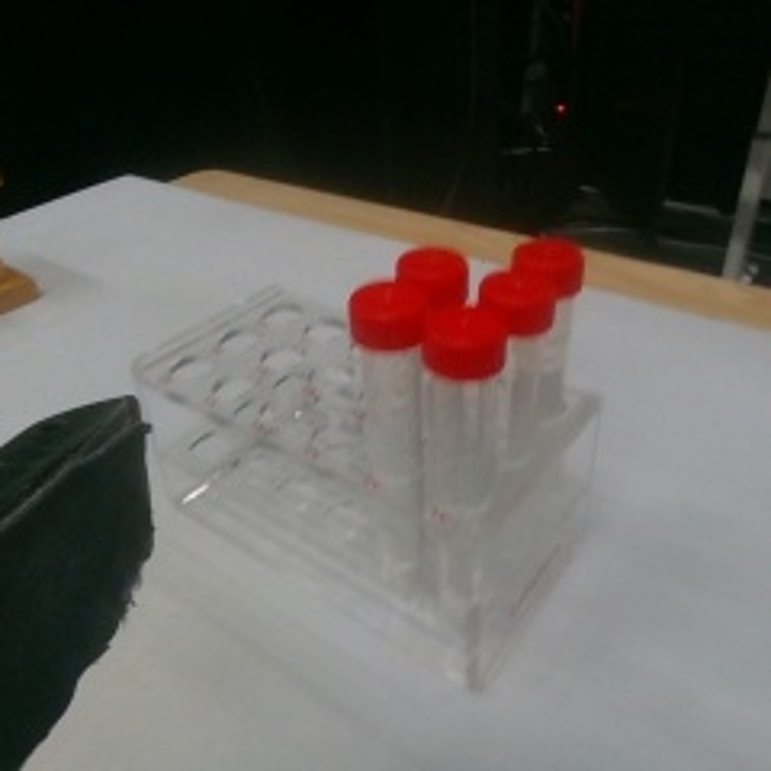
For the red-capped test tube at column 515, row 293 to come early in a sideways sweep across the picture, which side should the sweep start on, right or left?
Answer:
Right.
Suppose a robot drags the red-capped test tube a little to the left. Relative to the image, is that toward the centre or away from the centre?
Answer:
Toward the centre.
